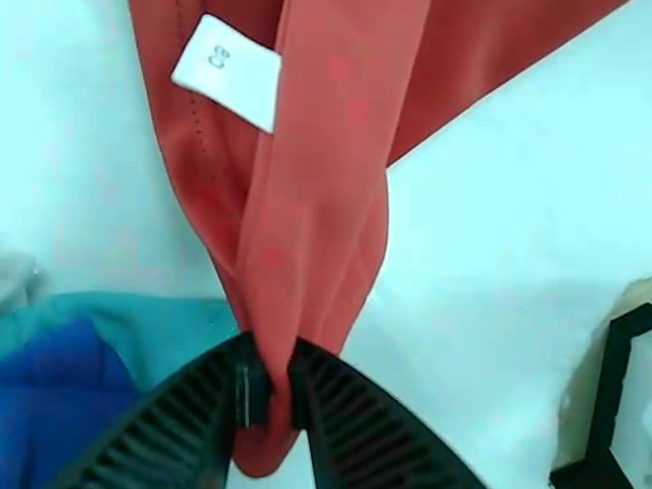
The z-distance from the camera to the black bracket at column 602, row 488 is 22.5 cm.
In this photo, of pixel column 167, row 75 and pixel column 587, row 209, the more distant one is pixel column 587, row 209.
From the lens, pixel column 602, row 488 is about 22.5 cm away.
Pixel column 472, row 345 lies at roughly 20.1 cm from the camera.
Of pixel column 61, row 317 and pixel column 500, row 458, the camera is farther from pixel column 500, row 458.
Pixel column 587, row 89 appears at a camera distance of 17.0 cm.
